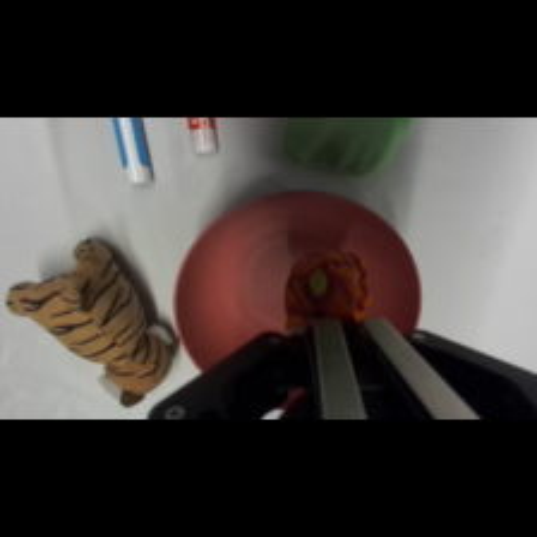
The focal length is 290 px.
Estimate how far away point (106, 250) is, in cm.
23.1
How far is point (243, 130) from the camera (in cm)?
21.6
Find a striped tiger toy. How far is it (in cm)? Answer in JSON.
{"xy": [92, 310], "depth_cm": 19.9}
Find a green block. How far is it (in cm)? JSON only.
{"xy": [348, 147], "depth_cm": 19.2}
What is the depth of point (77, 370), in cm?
29.5
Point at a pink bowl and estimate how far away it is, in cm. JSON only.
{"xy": [231, 288], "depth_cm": 24.8}
